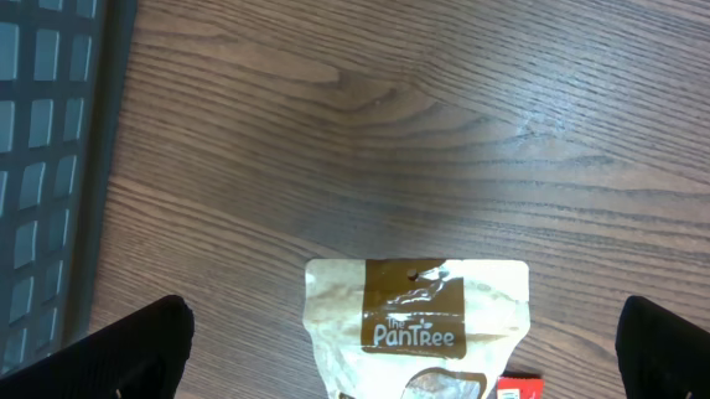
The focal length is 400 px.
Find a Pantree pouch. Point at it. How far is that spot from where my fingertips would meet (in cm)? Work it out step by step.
Where the fingertips would meet: at (394, 319), depth ≈ 9.5 cm
Pantree pouch: at (416, 322), depth ≈ 27.1 cm
Forward = object depth - fingertip depth = 27.1 - 9.5 = 17.6 cm
Right of the fingertips ≈ 1.4 cm
Down from the fingertips ≈ 6.4 cm
Distance = √(forward² + right² + down²) = √(17.6² + 1.4² + 6.4²) = 18.8 cm
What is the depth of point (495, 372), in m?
0.278
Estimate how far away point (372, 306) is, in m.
0.276
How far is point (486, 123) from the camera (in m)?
0.265
